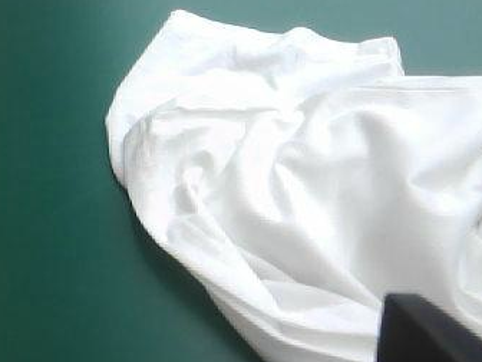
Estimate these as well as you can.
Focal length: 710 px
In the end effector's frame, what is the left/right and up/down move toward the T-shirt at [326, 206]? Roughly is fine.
Right by 10 centimeters, down by 11 centimeters
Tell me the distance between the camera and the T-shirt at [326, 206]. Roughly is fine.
43 centimeters
